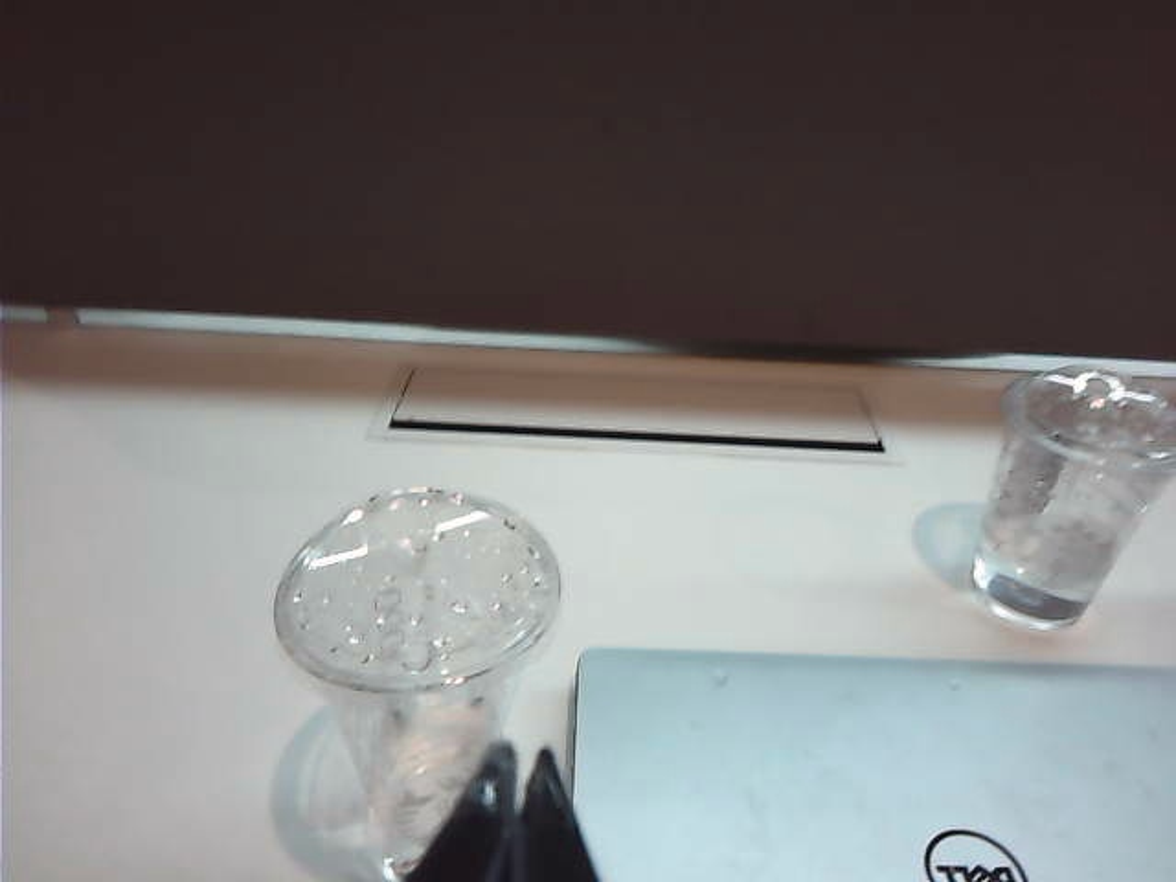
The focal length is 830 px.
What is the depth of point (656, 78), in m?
0.61
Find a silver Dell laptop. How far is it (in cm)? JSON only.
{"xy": [864, 774], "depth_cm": 37.3}
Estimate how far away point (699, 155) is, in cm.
64.0
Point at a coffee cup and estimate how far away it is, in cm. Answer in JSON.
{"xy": [418, 634], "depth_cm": 26.1}
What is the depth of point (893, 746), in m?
0.39
